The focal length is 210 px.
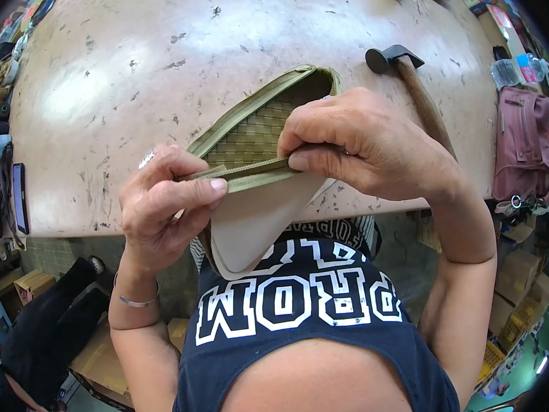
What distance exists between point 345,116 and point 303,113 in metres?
0.024

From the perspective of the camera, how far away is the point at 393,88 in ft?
0.693

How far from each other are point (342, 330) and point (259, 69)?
0.282 m

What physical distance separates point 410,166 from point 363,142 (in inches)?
1.15

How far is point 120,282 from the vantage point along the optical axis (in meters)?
0.164

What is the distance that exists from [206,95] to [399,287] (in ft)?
4.848

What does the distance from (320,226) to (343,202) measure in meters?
0.083

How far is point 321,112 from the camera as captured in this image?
0.324ft

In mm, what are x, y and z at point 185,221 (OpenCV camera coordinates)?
(-57, 10, 126)

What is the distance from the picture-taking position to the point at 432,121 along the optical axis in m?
0.198

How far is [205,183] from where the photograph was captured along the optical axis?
0.381 ft

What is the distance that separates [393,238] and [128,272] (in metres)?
1.232

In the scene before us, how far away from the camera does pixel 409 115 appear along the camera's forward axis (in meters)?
0.217

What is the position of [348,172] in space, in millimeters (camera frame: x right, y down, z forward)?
(41, -19, 112)

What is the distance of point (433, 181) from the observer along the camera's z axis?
94mm

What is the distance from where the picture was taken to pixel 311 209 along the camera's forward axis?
236 millimetres

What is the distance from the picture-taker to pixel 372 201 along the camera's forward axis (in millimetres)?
237

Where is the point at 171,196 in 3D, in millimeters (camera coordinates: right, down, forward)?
(-51, -5, 96)
